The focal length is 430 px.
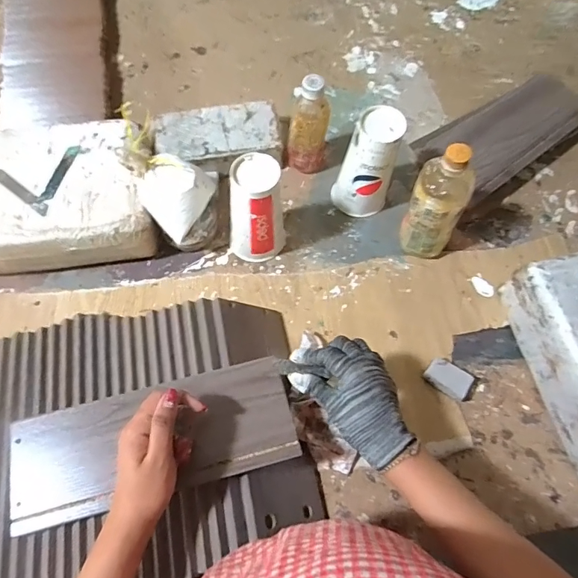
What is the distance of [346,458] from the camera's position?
0.56 metres

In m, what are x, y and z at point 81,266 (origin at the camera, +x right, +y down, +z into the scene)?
(-0.327, -0.035, 0.676)

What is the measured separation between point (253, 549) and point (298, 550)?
0.316 ft

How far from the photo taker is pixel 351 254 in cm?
71.7

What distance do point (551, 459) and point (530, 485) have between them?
48mm

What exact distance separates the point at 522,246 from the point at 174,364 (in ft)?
1.94

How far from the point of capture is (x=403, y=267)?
0.71 metres

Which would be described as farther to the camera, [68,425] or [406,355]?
[406,355]

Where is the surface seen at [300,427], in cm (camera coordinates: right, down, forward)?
(1.4, 17.8, 55.1)

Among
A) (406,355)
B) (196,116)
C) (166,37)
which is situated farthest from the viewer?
(166,37)

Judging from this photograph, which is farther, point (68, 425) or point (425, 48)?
point (425, 48)

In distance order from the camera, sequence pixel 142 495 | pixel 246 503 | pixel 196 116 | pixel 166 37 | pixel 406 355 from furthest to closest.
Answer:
1. pixel 166 37
2. pixel 196 116
3. pixel 406 355
4. pixel 246 503
5. pixel 142 495

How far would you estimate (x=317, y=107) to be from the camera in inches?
25.41

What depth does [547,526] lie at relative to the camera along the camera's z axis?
54.9cm

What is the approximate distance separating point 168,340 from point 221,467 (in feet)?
0.55

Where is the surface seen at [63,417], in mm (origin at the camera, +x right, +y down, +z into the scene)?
(-254, 145, 476)

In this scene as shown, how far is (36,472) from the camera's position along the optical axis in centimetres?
44.5

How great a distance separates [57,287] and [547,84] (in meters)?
0.89

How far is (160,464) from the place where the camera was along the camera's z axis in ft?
1.25

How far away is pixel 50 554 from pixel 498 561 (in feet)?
1.39

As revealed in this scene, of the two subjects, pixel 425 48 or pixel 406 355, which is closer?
pixel 406 355

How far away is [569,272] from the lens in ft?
1.98

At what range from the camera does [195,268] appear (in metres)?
0.69
